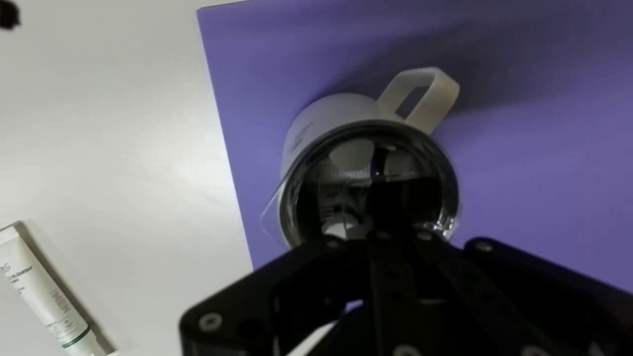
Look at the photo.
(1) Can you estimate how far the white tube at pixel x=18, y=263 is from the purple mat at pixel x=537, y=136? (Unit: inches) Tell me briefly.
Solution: Roughly 15.9 inches.
